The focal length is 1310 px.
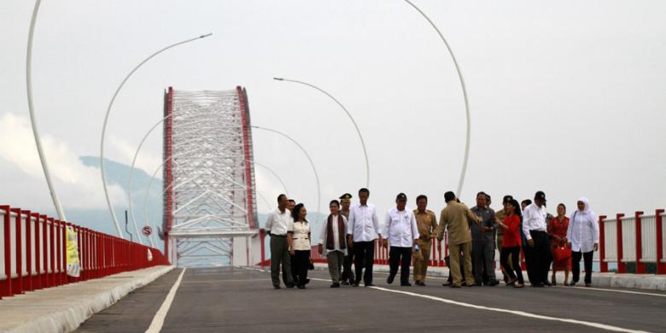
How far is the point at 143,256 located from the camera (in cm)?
5650

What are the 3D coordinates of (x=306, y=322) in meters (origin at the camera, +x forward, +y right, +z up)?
(12.62, -0.26, -1.51)

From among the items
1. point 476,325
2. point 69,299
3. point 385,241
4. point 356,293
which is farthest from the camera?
point 385,241

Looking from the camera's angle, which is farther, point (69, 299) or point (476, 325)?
point (69, 299)

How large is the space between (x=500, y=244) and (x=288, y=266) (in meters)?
4.27

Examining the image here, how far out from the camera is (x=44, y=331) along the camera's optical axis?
11258mm

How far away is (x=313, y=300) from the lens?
1770cm

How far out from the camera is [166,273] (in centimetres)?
5088

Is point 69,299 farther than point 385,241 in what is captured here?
No

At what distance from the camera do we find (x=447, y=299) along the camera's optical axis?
16.8 metres

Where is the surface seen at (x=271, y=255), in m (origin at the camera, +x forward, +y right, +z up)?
(23.09, -1.08, -1.58)

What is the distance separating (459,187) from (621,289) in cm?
1985

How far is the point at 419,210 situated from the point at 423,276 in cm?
125

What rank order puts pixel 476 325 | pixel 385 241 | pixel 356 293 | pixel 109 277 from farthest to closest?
pixel 109 277
pixel 385 241
pixel 356 293
pixel 476 325

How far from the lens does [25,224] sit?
18734mm

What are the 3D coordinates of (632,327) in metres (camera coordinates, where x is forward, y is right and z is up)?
(10.59, 2.43, -1.31)

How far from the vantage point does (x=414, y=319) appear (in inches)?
491

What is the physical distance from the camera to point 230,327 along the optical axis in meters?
12.3

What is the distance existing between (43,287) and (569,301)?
8.81 metres

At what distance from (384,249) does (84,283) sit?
2263 centimetres

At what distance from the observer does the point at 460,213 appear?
22469 mm

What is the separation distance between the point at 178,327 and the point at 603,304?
514 centimetres

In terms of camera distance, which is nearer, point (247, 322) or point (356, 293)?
point (247, 322)
